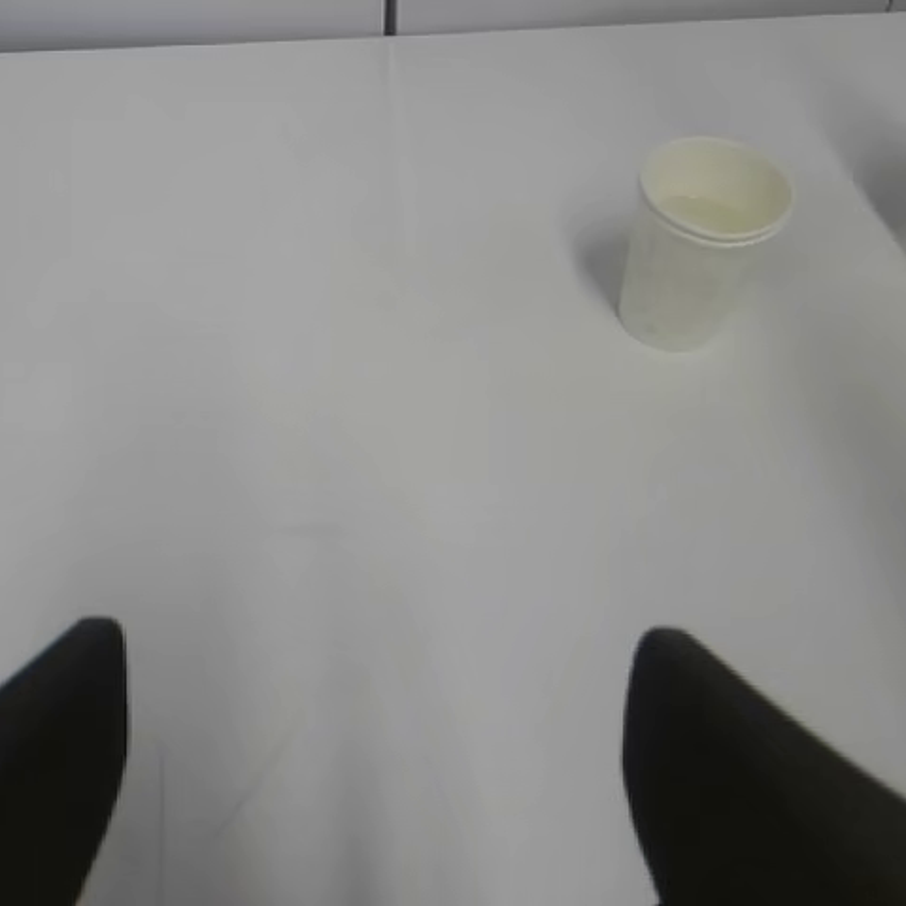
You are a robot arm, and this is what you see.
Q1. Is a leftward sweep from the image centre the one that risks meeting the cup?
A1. no

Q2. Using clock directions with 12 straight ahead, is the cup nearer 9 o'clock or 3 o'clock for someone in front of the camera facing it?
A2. 9 o'clock

